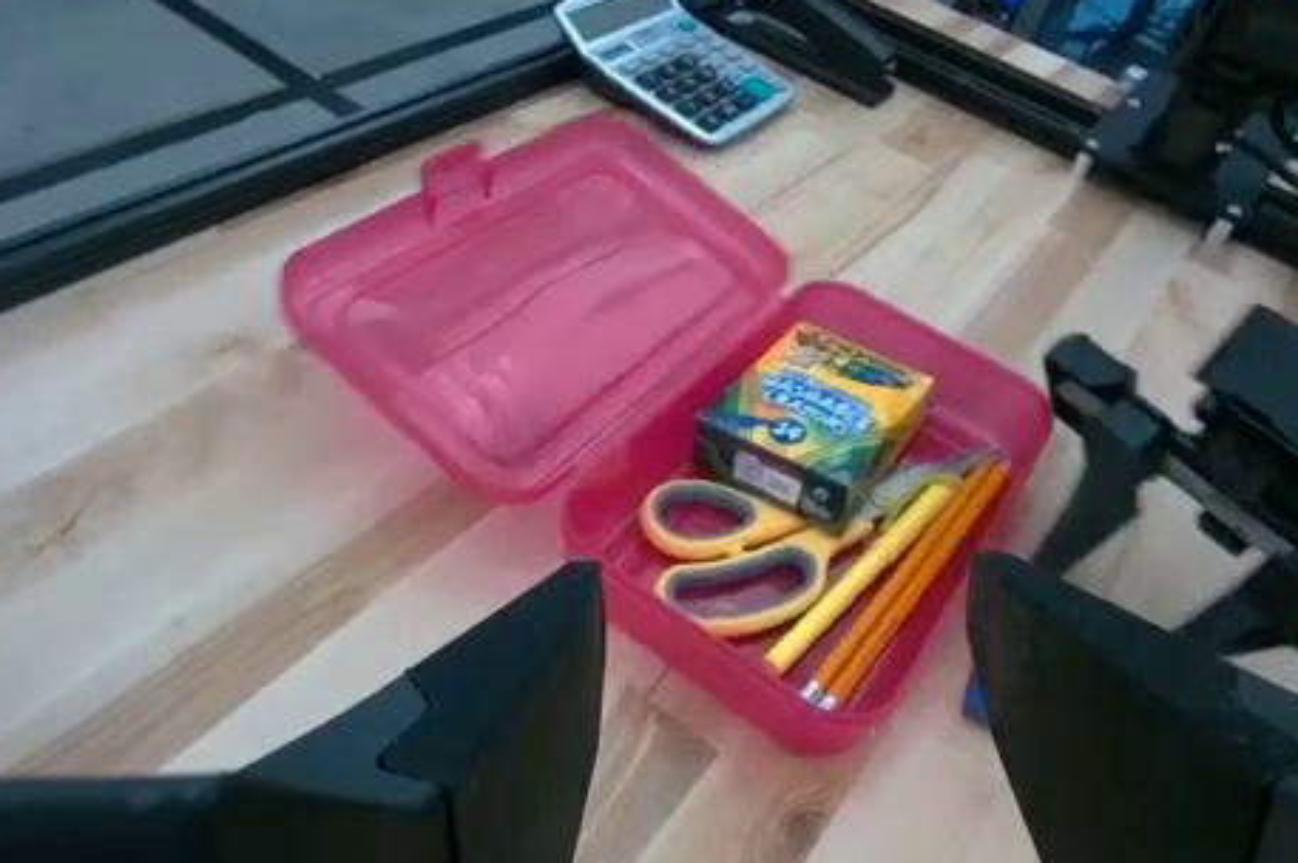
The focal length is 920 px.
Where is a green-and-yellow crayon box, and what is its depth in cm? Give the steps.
Position in the image: (810, 427)
Edge pixels: (730, 385), (893, 459)
Apparent size = sqrt((893 - 730)**2 + (459 - 385)**2) = 179 px
Actual size ~ 7.7 cm
Distance = focal length * actual size / apparent size = 920 * 7.7 / 179 = 39.6 cm
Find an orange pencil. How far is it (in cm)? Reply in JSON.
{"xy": [986, 489], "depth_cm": 42.1}
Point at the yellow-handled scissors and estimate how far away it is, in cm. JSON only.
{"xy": [771, 540], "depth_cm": 37.9}
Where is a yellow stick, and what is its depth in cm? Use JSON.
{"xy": [915, 515], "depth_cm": 39.4}
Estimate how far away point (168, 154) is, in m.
1.981
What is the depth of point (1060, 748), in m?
0.083
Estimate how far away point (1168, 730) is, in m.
0.067
